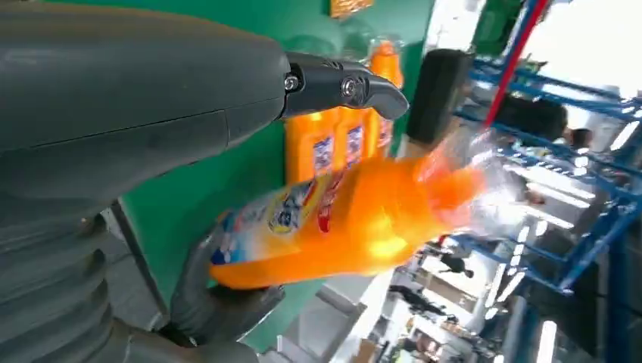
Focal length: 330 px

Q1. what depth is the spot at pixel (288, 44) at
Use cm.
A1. The depth is 41.1 centimeters.

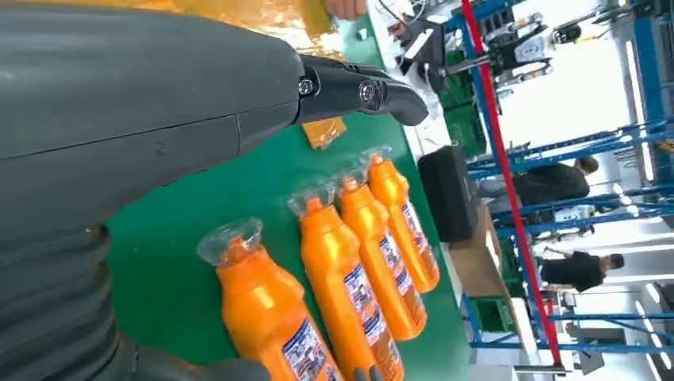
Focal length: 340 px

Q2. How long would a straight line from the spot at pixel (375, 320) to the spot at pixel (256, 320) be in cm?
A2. Approximately 20.2 centimeters.

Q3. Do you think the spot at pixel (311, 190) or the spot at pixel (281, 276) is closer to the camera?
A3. The spot at pixel (281, 276), it seems.

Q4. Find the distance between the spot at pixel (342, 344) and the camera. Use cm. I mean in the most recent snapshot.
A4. The camera is 42.1 centimeters from the spot at pixel (342, 344).

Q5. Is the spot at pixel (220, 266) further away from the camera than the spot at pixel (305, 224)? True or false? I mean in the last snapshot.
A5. False

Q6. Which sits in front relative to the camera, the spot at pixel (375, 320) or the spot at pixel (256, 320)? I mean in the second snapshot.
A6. The closer one is the spot at pixel (256, 320).

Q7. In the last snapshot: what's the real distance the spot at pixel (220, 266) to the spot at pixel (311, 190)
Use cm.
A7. It comes to 17.9 centimeters.

